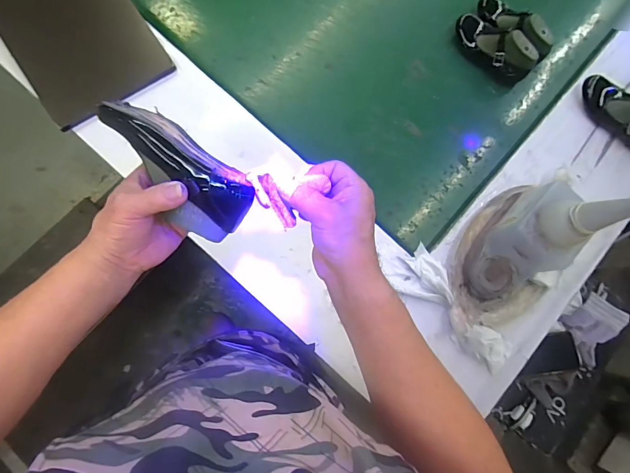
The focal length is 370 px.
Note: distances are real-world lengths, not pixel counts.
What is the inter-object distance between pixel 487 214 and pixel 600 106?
1.034ft

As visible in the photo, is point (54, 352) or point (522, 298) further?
point (522, 298)

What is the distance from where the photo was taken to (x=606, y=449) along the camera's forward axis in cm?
123.5

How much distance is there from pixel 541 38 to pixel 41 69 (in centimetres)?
96.8

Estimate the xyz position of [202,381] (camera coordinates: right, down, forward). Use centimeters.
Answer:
(-9.9, 12.8, 32.4)

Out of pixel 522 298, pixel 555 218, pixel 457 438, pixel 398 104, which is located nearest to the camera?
pixel 457 438

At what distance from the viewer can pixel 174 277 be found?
1370mm

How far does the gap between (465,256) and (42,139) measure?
5.349ft

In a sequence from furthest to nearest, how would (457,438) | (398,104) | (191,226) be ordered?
(398,104)
(191,226)
(457,438)

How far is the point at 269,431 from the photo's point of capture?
28.3 centimetres

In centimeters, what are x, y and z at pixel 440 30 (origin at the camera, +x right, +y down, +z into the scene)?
(28.2, -46.3, 82.8)

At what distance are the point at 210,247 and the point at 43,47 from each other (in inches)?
19.23

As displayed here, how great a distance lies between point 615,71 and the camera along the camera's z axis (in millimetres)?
792

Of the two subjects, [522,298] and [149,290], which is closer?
[522,298]

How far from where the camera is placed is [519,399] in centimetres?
73.8

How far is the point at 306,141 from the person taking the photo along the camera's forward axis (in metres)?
0.776

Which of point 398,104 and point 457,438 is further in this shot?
point 398,104

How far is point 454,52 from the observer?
81.6cm

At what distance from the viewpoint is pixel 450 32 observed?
82.9 centimetres

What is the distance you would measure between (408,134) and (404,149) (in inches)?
1.27

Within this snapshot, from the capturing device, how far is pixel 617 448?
1.205 m

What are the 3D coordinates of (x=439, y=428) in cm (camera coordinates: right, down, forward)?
(11.1, 17.1, 32.5)

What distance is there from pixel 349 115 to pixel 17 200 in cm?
146.6
